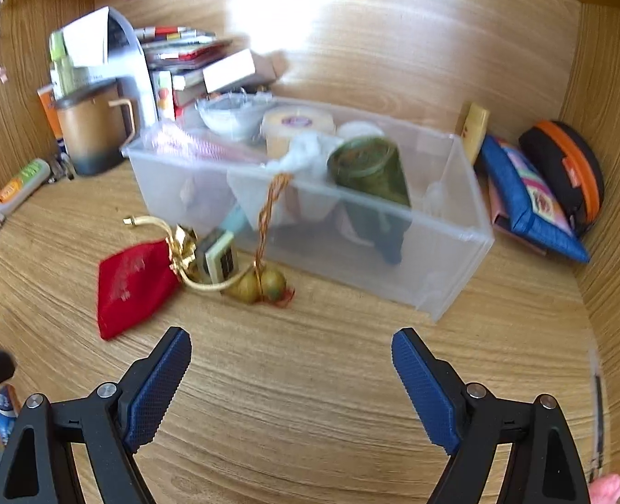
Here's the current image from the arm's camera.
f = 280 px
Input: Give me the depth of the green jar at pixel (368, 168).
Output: 13.6cm
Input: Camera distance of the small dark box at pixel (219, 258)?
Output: 16.9cm
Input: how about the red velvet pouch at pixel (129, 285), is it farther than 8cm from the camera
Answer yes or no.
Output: yes
